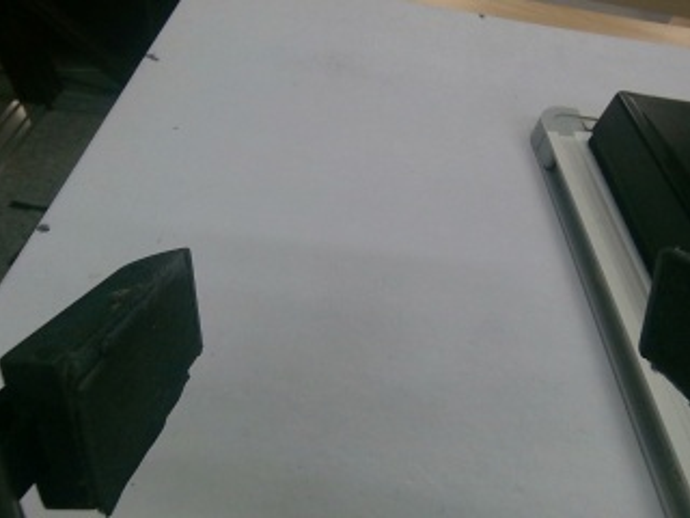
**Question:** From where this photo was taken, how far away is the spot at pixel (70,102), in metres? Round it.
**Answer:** 1.28 m.

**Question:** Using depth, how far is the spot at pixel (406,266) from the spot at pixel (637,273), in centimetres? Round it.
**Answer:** 9 cm.

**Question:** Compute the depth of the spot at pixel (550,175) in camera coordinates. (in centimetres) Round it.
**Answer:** 22 cm.

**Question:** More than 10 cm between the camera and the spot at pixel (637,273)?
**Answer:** Yes.

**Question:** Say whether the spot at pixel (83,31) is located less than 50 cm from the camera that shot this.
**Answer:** No.

